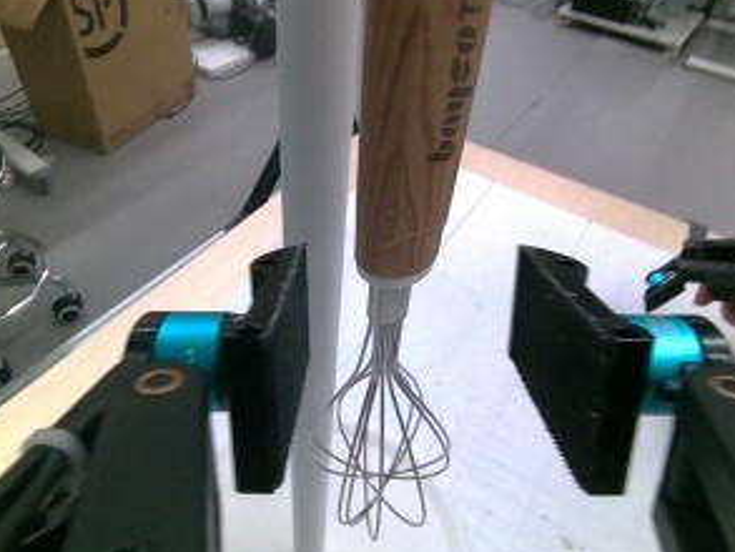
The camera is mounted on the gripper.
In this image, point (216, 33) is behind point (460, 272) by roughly 68.5 inches.
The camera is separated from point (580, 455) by 3.4 inches.
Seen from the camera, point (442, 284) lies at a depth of 21.8 inches.
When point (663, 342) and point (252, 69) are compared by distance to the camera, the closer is point (663, 342).
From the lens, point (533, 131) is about 82.8 inches away.
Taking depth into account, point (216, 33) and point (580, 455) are 100.8 inches apart.
